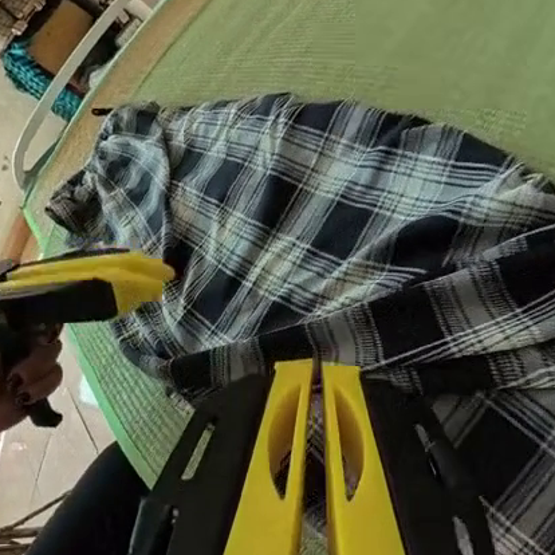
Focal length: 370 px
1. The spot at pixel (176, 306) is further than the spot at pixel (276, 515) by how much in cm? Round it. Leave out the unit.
23
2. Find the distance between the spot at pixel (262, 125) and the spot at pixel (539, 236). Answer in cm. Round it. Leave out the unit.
23
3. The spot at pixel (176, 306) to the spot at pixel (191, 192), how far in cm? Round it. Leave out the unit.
11
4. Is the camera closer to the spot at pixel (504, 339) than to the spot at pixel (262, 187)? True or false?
true
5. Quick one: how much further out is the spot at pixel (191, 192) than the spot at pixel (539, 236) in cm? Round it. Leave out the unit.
18
